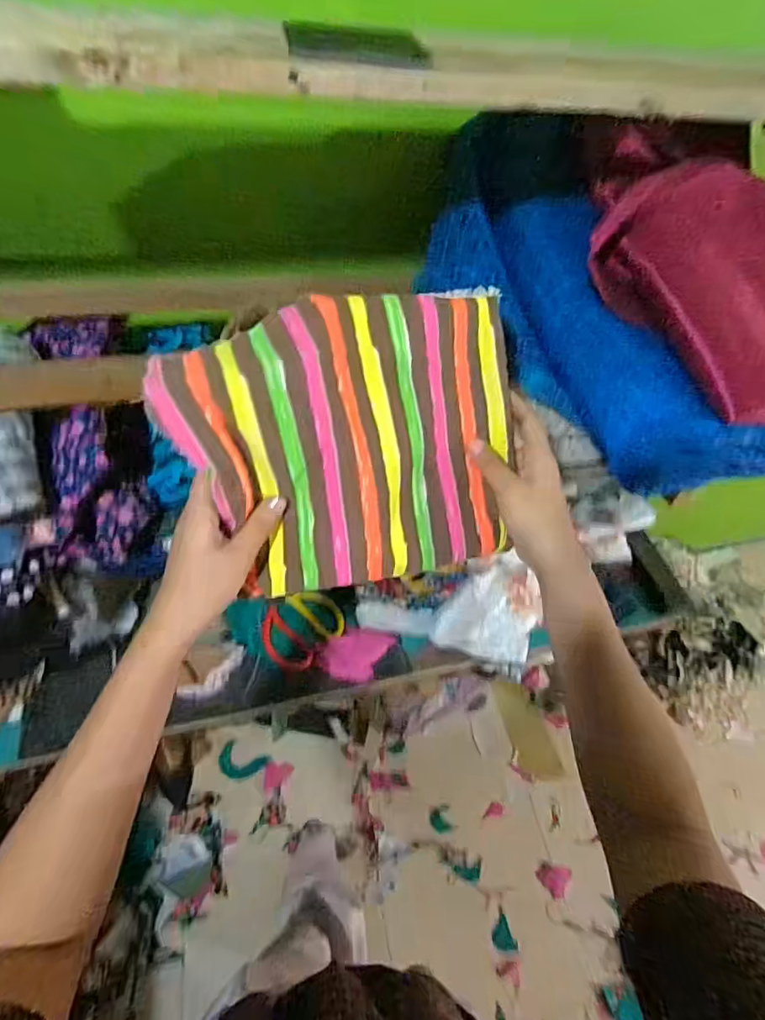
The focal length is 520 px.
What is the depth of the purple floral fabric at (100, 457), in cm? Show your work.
Edges: (77, 318), (109, 568)
Actual size: about 24.9 cm
Apparent size = sqrt((109 - 77)^2 + (568 - 318)^2) = 252 px
Depth = focal length * actual size / apparent size = 520 * 24.9 / 252 = 51.4 cm
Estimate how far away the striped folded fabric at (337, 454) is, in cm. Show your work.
Edges: (143, 400), (509, 400)
Actual size: about 26.4 cm
Apparent size = 509 - 143 = 366 px
Depth = focal length * actual size / apparent size = 520 * 26.4 / 366 = 37.5 cm
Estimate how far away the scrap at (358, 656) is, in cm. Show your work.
Edges: (322, 647), (393, 647)
Actual size: about 10.8 cm
Apparent size = 393 - 322 = 71 px
Depth = focal length * actual size / apparent size = 520 * 10.8 / 71 = 79.1 cm
